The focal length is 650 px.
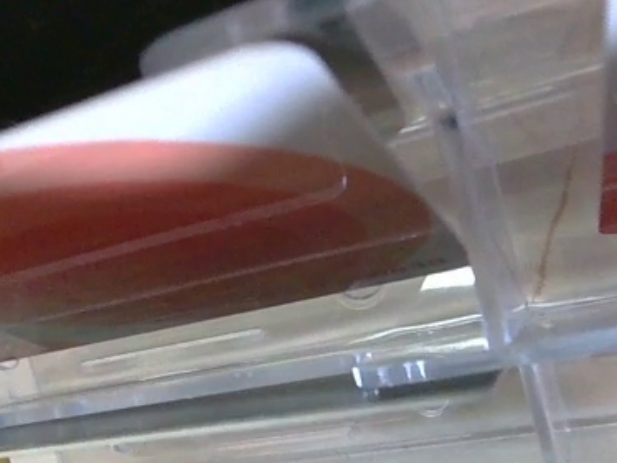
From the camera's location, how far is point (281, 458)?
4.74 inches

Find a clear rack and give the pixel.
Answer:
[284,396]

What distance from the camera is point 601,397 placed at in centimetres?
10.4

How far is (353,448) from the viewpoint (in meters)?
0.115

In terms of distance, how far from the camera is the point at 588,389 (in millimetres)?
104
